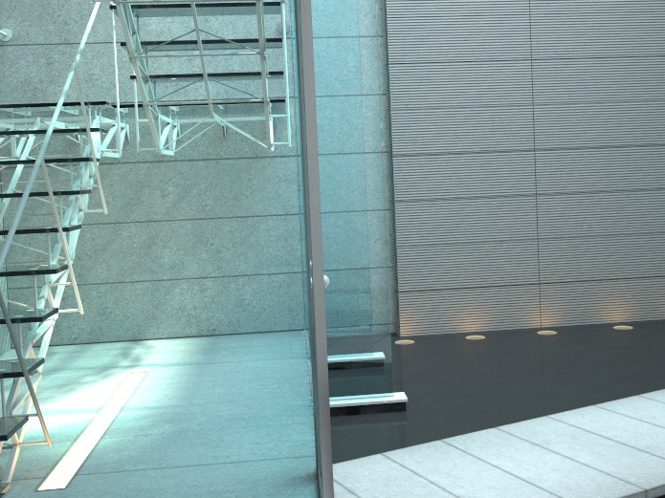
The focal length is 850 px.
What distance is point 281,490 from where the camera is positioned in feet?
9.79

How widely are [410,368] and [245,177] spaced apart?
1833 millimetres

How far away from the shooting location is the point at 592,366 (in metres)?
4.70

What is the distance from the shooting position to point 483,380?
4.53 m

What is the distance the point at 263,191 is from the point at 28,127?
1.61m

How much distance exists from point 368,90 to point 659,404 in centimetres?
194

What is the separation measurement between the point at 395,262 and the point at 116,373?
6.47ft

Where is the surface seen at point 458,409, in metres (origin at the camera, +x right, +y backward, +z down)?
(0.60, -4.03, 0.76)

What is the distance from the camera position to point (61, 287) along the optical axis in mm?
3981

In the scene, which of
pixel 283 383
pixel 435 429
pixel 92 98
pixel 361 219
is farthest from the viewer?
pixel 92 98

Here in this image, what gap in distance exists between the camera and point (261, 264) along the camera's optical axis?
590 centimetres

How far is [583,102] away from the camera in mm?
5744

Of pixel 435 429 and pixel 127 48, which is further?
pixel 127 48

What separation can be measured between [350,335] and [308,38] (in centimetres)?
214

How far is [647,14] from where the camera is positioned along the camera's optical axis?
18.8ft

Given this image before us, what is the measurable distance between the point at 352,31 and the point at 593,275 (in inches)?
112

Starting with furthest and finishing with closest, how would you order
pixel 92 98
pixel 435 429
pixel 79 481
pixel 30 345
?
pixel 92 98 → pixel 435 429 → pixel 30 345 → pixel 79 481

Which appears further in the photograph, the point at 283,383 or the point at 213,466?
the point at 283,383

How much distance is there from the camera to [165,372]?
4905 mm

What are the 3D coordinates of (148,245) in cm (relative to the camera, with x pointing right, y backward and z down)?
(-124, -585, -3)

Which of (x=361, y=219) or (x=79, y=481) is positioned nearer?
(x=79, y=481)

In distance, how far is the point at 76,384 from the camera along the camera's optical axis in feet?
15.5

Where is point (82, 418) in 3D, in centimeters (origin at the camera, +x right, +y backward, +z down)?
(-115, -406, 78)
